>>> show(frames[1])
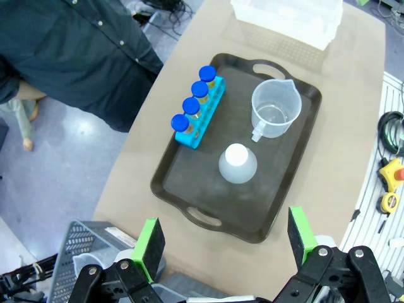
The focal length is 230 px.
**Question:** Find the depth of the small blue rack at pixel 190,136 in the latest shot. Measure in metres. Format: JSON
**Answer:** {"value_m": 0.488}

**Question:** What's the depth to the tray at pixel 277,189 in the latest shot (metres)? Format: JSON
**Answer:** {"value_m": 0.490}

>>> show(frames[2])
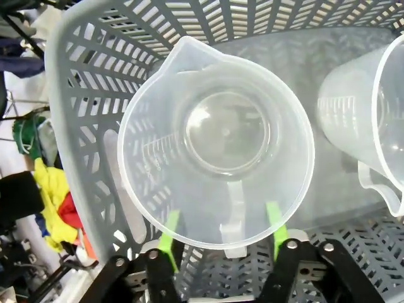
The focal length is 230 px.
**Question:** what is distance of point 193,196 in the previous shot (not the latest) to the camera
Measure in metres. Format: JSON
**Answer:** {"value_m": 0.521}

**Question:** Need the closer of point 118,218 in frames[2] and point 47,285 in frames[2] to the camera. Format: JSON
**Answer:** {"value": "point 118,218 in frames[2]"}

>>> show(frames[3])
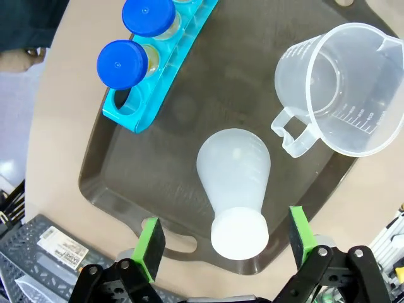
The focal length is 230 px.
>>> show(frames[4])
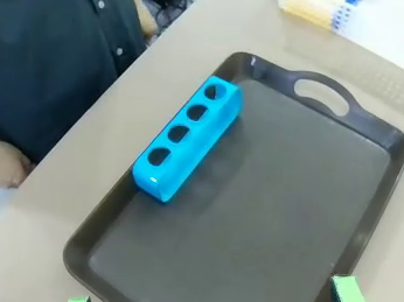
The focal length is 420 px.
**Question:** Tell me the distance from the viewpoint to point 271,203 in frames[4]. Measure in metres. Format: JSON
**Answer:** {"value_m": 0.511}

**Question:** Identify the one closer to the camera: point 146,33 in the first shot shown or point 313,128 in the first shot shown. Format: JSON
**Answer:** {"value": "point 313,128 in the first shot shown"}

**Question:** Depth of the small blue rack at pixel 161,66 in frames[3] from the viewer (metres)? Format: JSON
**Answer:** {"value_m": 0.186}

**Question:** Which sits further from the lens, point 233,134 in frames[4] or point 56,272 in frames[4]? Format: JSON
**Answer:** {"value": "point 233,134 in frames[4]"}

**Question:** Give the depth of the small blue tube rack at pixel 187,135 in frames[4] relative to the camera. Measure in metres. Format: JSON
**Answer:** {"value_m": 0.499}

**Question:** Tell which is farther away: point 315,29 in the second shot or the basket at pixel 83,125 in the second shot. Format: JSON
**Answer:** {"value": "point 315,29 in the second shot"}

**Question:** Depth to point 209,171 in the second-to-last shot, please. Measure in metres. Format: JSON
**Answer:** {"value_m": 0.208}

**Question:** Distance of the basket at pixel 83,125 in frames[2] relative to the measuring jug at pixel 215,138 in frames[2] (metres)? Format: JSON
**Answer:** {"value_m": 0.106}

